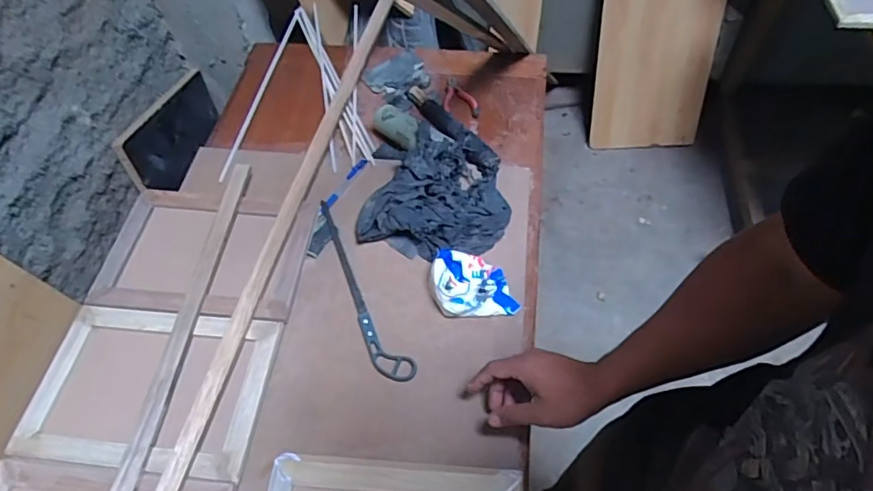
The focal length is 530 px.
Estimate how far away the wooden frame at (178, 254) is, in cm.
81.3
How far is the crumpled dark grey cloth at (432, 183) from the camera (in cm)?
83.3
